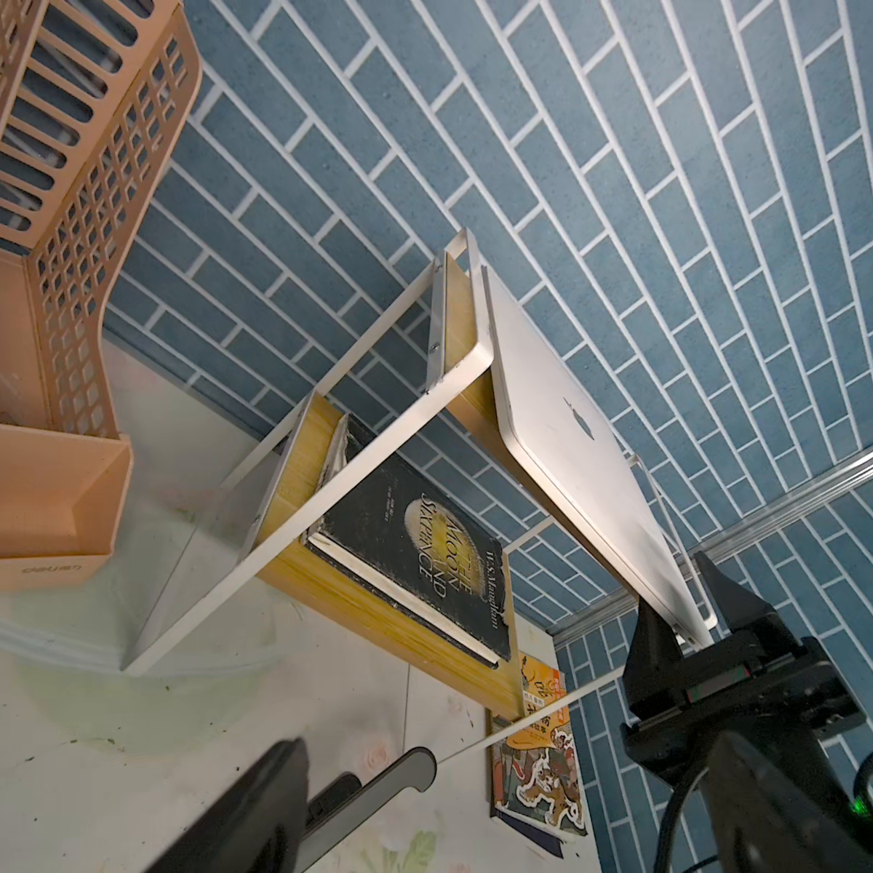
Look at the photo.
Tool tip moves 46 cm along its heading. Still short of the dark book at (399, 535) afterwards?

no

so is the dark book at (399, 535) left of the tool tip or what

yes

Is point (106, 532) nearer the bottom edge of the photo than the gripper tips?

no

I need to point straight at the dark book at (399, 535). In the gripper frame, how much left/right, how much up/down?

left 9.1 cm, down 14.8 cm

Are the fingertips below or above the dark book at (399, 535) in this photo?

below

